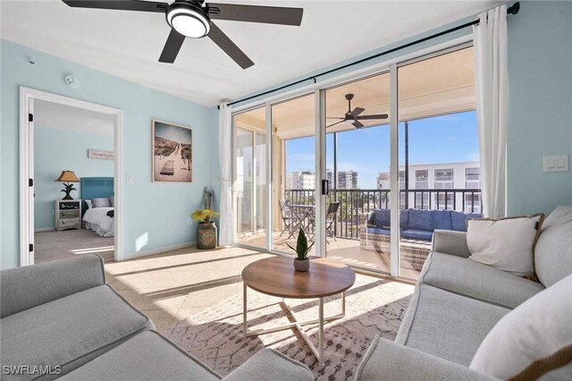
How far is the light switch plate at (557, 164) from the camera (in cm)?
190.9
